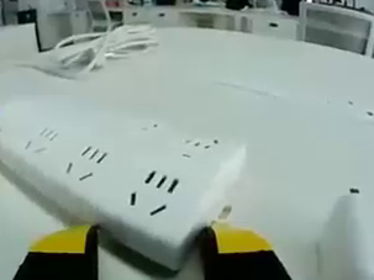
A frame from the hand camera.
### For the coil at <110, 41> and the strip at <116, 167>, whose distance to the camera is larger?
coil

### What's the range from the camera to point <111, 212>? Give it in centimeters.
12.0

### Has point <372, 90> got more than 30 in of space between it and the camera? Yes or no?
no

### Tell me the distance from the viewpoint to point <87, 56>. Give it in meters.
0.413

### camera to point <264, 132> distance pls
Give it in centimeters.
24.0

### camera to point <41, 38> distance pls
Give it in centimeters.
358.4

